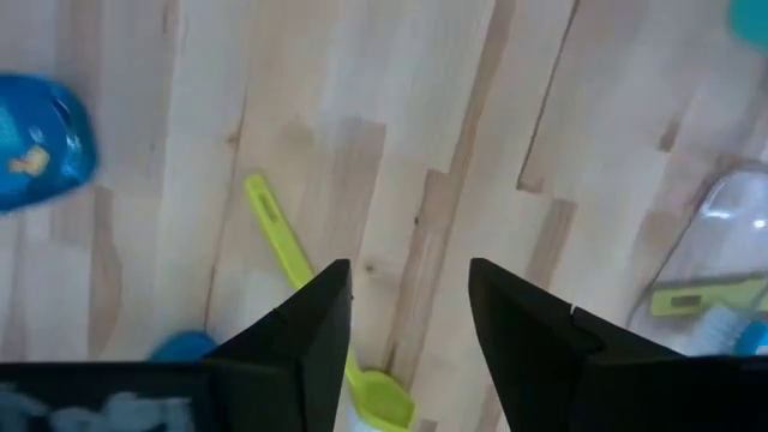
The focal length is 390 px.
the brush located at x=293, y=271 sideways distance from gripper (centimetres): left by 6.8
gripper approach distance the brush located at x=293, y=271 (centimetres): 12.3
